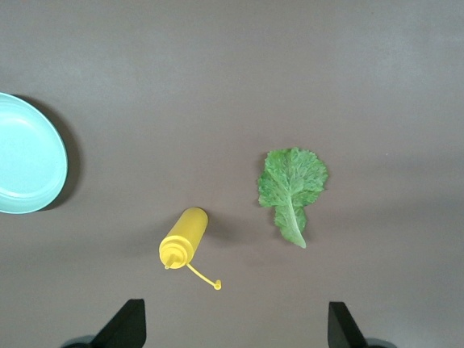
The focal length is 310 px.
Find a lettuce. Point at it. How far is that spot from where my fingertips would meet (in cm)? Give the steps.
Where the fingertips would meet: pixel (239, 308), depth ≈ 16.4 cm
Lettuce: pixel (290, 186), depth ≈ 52.4 cm
Ahead = object depth - fingertip depth = 52.4 - 16.4 = 36.0 cm
Right of the fingertips ≈ 6.2 cm
Down from the fingertips ≈ -7.3 cm
Total distance = sqrt(ahead^2 + right^2 + down^2) = sqrt(36.0^2 + 6.2^2 + (-7.3)^2) = 37.3 cm
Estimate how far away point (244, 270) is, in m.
0.591
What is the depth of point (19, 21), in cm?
47.1
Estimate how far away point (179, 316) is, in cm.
62.0
